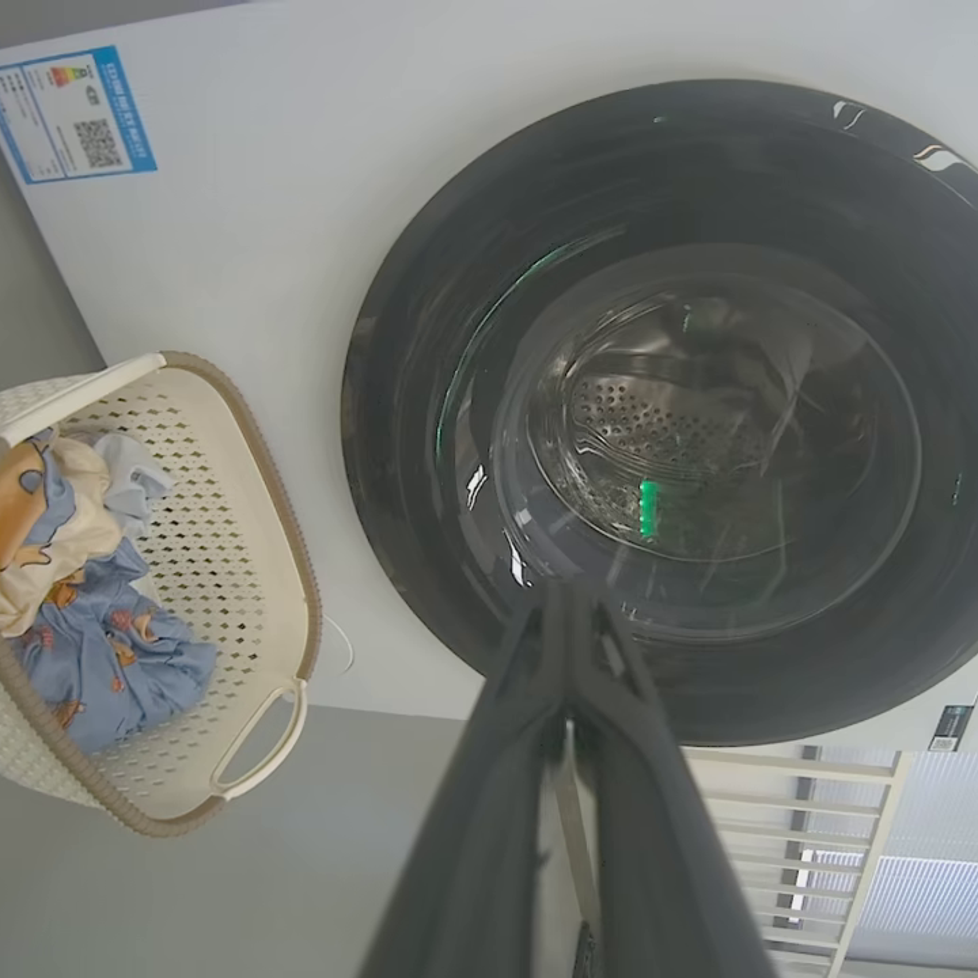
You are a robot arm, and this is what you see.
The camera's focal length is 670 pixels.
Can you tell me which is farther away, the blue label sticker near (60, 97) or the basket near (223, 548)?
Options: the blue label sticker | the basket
the basket

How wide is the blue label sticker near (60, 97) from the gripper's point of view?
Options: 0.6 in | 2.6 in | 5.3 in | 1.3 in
2.6 in

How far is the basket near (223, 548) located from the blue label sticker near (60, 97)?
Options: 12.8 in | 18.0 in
12.8 in

